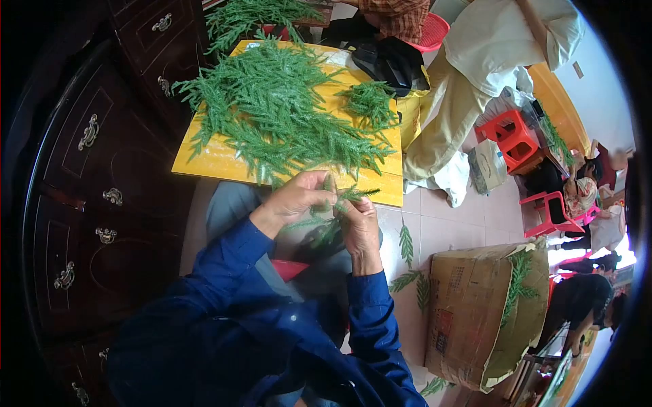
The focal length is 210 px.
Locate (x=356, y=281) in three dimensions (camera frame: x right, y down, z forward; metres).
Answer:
(0.064, 0.140, 0.365)

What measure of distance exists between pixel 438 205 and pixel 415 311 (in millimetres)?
630

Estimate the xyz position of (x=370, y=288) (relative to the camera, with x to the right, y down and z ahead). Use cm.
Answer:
(9.1, 15.3, 35.8)

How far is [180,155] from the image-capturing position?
443mm

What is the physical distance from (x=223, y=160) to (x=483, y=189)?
154.0 centimetres

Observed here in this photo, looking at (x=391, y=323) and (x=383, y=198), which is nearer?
(x=391, y=323)

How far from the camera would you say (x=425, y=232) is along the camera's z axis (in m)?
1.05

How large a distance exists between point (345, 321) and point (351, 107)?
55.0cm

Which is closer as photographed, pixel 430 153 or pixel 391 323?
pixel 391 323

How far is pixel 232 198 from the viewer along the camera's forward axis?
0.45 meters

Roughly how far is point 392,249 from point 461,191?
603mm

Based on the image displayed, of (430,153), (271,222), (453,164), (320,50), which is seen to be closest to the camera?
(271,222)

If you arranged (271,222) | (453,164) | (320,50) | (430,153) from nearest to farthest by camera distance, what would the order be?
(271,222) → (320,50) → (430,153) → (453,164)

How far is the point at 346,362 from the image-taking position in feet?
0.83

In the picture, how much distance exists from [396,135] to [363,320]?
1.585 ft

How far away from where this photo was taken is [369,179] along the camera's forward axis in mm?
502

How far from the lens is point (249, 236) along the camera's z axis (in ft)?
1.07

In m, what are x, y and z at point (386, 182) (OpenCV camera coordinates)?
(0.162, -0.058, 0.510)

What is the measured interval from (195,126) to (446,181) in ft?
3.96

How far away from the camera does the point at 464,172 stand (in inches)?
42.62

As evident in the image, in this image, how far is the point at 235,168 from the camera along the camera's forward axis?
1.492 ft

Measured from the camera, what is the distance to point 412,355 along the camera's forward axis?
0.90 m
